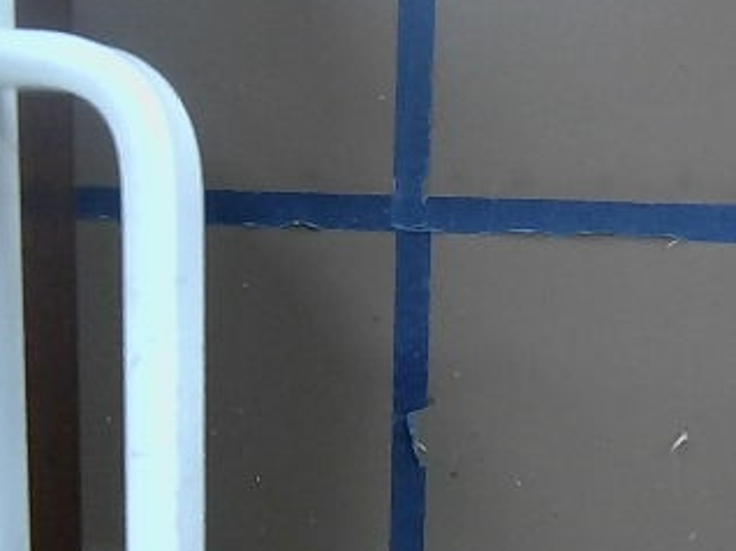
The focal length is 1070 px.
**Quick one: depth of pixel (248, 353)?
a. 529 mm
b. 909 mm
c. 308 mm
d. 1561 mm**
c

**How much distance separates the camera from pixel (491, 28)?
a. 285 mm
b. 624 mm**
a

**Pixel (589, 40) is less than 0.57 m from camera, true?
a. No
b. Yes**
b

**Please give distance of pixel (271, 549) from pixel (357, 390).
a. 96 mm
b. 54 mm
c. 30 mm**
b

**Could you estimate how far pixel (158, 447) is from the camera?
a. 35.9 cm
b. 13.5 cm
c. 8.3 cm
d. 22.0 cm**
b

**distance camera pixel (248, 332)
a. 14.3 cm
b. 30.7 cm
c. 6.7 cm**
b

